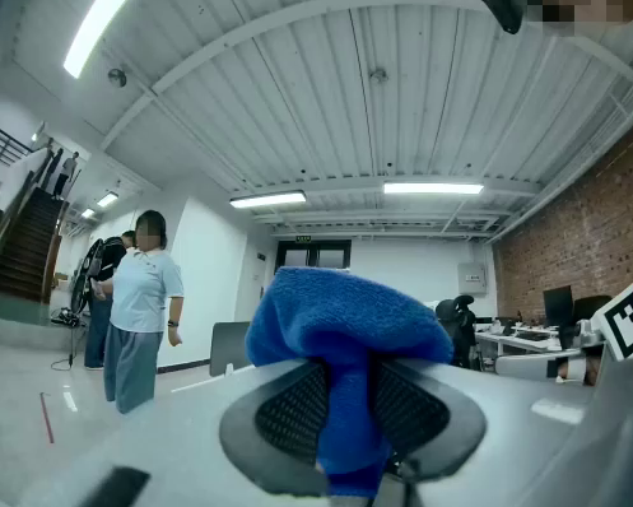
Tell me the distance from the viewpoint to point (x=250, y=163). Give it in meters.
2.575
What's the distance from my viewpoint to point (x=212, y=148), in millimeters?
2091
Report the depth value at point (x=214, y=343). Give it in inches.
29.0
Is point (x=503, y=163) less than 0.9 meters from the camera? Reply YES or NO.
NO.
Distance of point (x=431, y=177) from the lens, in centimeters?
225.8
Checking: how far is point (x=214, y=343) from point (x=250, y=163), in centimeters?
251.2
